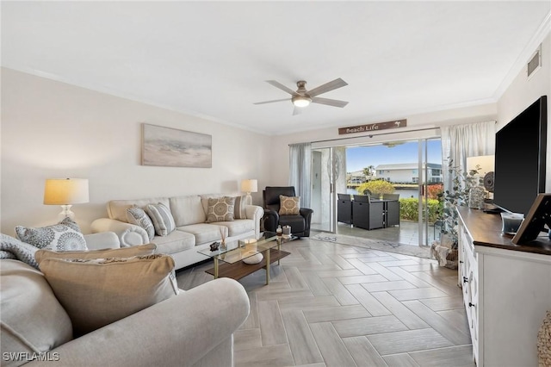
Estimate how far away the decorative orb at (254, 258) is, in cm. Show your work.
Endpoints: (243, 262), (263, 255)
Actual span ≈ 24.2 cm
Span in pixels = √((263 − 243)² + (262 − 255)²) = 21 px
Focal length ≈ 240 px
Distance from the camera = focal length × actual span ÷ span in pixels = 240 × 24.2 ÷ 21 = 276.6 cm
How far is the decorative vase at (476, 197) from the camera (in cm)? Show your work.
Endpoints: (478, 185), (478, 209)
Actual span ≈ 30.1 cm
Span in pixels = 209 − 185 = 24 px
Distance from the camera = focal length × actual span ÷ span in pixels = 240 × 30.1 ÷ 24 = 301.0 cm
